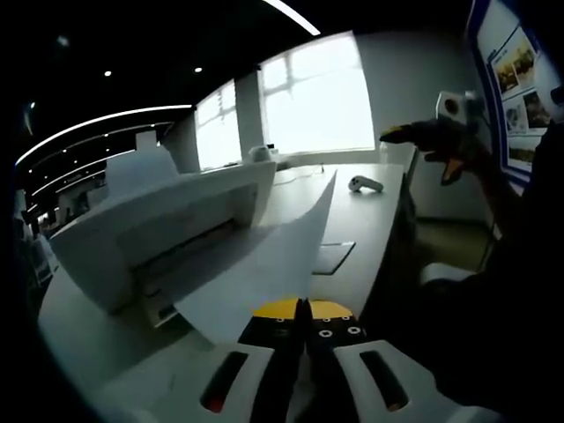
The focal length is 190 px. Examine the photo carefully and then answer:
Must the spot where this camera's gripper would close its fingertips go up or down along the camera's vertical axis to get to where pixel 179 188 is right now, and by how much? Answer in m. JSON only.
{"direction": "up", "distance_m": 0.082}

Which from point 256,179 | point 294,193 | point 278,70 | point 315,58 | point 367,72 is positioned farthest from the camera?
point 278,70

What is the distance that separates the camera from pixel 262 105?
2.738 meters

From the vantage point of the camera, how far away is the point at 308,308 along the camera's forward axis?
0.340 ft

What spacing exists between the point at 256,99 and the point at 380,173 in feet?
8.803

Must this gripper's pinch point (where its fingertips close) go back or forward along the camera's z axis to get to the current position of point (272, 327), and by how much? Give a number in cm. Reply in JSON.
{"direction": "back", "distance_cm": 4.7}

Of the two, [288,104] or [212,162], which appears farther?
[212,162]

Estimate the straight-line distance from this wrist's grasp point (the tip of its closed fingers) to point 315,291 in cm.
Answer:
10.5

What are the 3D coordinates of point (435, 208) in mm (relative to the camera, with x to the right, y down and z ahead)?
(1649, -57, 1784)

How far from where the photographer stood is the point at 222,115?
11.080ft

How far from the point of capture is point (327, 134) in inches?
93.20

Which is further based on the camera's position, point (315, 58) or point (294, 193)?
point (315, 58)

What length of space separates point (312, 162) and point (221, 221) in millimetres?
2419

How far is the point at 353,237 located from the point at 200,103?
16.468ft

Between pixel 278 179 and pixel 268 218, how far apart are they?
0.774m

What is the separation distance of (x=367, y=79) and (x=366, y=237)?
2.314 metres

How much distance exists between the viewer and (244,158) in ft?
11.045

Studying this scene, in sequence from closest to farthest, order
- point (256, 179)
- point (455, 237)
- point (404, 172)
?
point (256, 179) → point (404, 172) → point (455, 237)

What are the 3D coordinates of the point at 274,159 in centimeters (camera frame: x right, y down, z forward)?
(-33.3, -77.2, 262.3)

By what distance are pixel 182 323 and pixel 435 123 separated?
49.2 cm

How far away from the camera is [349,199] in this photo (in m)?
0.576

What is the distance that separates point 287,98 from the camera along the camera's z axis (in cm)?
248.4

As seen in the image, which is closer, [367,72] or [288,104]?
[367,72]

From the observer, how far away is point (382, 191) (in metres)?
0.632

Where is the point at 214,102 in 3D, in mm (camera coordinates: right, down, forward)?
(-1880, -2504, 3389)

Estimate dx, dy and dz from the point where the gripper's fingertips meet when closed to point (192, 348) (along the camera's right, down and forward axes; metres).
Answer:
(-0.105, 0.088, 0.006)

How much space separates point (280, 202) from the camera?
63.9 cm
